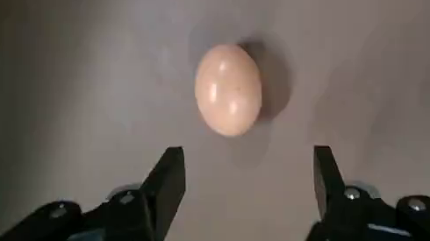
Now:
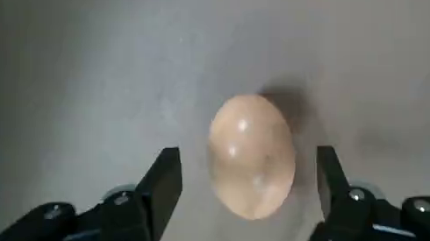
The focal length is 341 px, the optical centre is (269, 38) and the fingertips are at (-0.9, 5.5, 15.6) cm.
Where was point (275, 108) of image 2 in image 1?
[249, 56]
